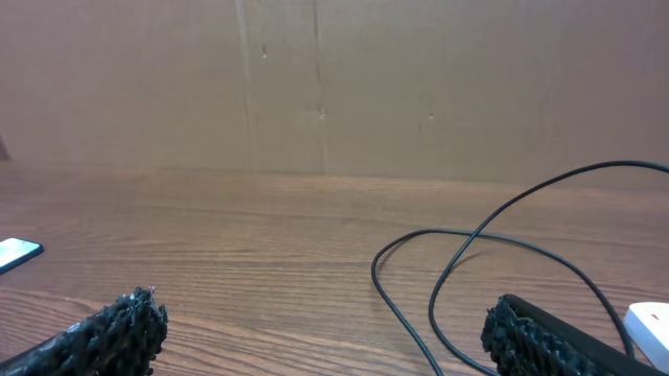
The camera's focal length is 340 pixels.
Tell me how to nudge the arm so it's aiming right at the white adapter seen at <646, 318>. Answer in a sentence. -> Jog 10.3 in to the right and 5.7 in down.
